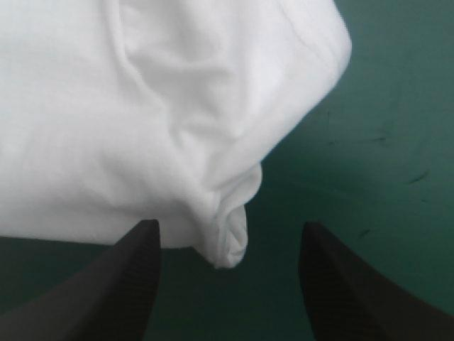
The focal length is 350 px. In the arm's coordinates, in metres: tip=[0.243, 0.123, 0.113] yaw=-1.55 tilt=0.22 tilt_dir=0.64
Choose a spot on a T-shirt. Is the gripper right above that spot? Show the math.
T-shirt: pixel (184, 121)
Going straight down, the gripper lands at: (234, 230)
Gap right in the image ≈ -0.017 m
Gap up in the image ≈ 0.043 m
Image right, in the arm's axes = (cos(yaw), sin(yaw)) = (cos(-1.55), sin(-1.55)) = (0.021, -1.000)
Image up, in the arm's axes = (-sin(yaw), cos(yaw)) = (1.000, 0.021)
Move = gap right × image right + gap up × image up = -0.017 × (0.021, -1.000) + 0.043 × (1.000, 0.021) = (0.043, 0.018) m
Goal = tip + move = (0.243, 0.123) + (0.043, 0.018) = (0.286, 0.141) m
Length of the move = √(0.043² + 0.018²) = 0.047 m
Lined up (within 0.02 m)? 0.047 ≥ 0.02, so no
